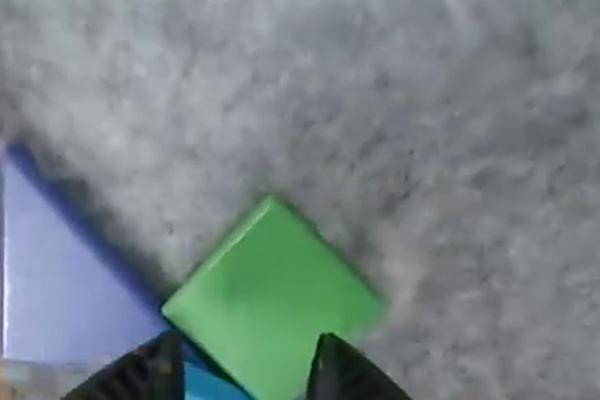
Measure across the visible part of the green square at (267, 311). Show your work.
Real span: about 3.7 cm
Opposite edges: (218, 361), (331, 249)
Apparent span = sqrt((331 - 218)^2 + (361 - 249)^2) = 159 px
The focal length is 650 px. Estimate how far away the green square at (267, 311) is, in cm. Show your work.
Distance from the camera = focal length * real span / apparent span = 650 * 3.7 / 159 = 15.1 cm
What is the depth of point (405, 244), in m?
0.144
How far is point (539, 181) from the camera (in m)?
0.139
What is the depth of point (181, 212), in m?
0.142
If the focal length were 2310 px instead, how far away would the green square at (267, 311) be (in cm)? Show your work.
Distance from the camera = focal length * real span / apparent span = 2310 * 3.7 / 159 = 53.8 cm
